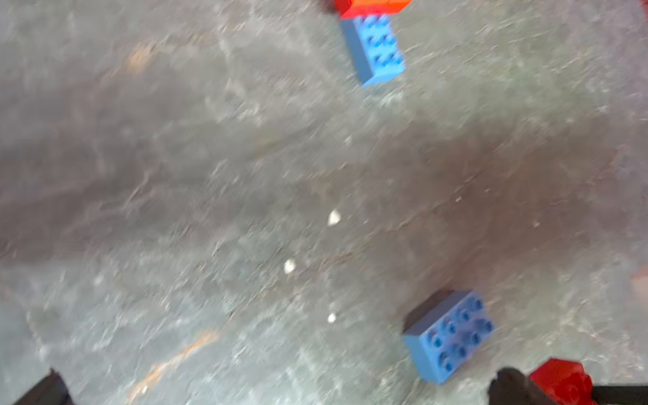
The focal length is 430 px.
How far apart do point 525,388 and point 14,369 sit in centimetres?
22.4

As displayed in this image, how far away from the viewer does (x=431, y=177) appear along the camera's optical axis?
36.9cm

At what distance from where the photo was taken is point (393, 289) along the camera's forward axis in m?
0.33

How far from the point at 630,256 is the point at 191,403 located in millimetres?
463

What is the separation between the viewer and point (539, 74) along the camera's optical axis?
479mm

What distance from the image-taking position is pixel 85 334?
222mm

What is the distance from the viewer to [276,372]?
0.893ft

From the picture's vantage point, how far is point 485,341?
36.4 centimetres

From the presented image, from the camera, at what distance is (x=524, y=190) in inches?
16.78

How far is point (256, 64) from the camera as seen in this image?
0.993 feet

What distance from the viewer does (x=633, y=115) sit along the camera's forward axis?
55.8 centimetres

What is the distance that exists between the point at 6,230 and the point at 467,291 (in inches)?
12.12

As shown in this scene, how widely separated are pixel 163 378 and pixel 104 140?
0.13 m

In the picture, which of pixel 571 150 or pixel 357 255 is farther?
pixel 571 150

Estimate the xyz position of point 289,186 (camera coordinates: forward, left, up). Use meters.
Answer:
(0.299, 0.026, 0.012)

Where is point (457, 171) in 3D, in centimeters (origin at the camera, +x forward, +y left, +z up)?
(38.7, -11.4, 2.8)

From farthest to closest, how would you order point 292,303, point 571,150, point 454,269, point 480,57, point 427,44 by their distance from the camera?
1. point 571,150
2. point 480,57
3. point 427,44
4. point 454,269
5. point 292,303

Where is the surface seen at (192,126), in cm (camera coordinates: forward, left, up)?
(27.0, 8.7, 4.7)

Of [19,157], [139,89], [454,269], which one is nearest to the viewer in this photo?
[19,157]

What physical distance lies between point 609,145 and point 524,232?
7.66 inches

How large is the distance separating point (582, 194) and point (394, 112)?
0.780ft

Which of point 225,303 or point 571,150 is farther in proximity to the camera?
point 571,150

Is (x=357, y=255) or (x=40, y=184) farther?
(x=357, y=255)
